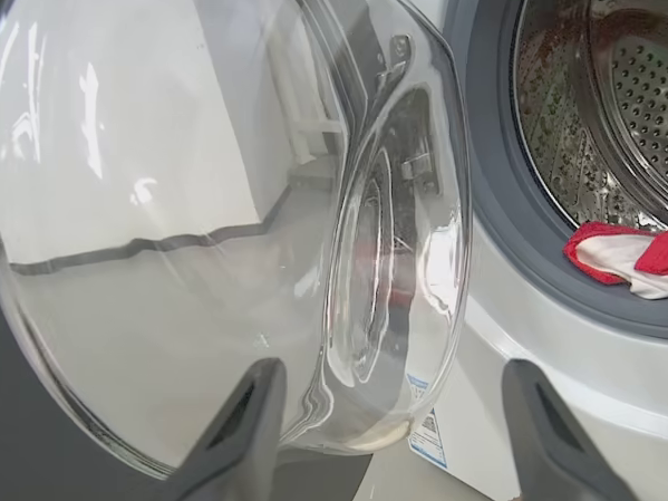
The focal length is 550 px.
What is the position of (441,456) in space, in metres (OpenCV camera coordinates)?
(0.130, 0.253, 0.650)

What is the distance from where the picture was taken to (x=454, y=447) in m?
0.615

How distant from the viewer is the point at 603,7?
60.8 centimetres

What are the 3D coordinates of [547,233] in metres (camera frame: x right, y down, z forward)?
(0.182, -0.014, 0.459)

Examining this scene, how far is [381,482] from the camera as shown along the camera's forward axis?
687mm

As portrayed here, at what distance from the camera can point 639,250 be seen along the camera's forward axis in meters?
0.414

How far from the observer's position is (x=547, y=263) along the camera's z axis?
43.9 cm

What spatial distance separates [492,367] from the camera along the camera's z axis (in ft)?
1.640

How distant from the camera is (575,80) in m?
0.652

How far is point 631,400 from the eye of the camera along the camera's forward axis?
40.5 centimetres

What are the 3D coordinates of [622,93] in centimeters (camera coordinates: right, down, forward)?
(34.7, -19.0, 64.6)

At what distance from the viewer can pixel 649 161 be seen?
655 millimetres
